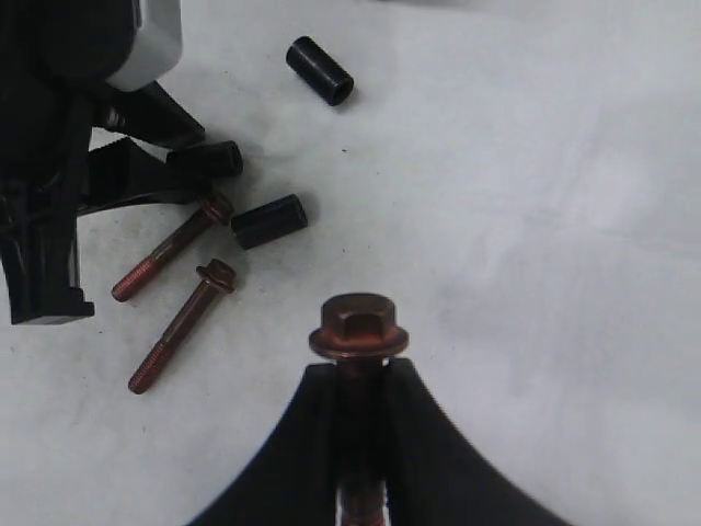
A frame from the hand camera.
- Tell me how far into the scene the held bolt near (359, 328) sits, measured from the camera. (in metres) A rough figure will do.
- I'd say 0.10 metres.
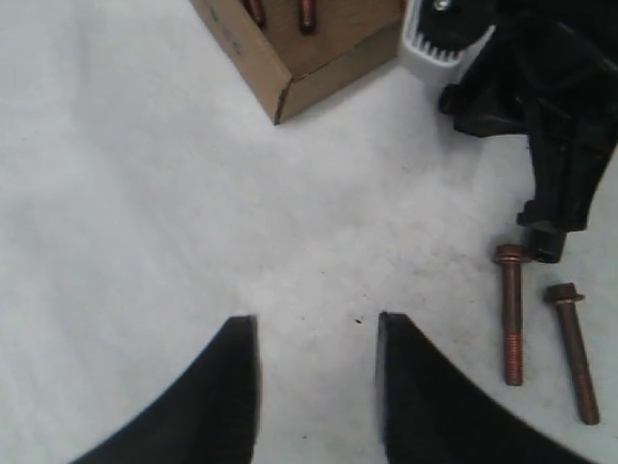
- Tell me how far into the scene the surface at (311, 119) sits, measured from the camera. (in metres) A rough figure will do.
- I'd say 0.30 metres.
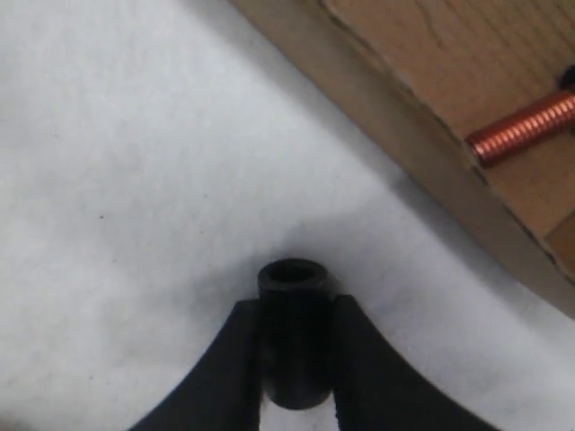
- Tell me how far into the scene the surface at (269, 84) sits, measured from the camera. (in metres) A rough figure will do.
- I'd say 0.11 metres.
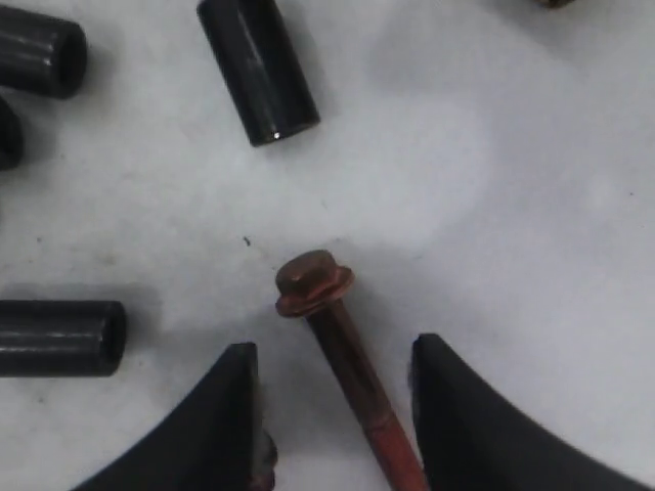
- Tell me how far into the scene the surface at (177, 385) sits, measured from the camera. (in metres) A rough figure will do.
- I'd say 0.13 metres.
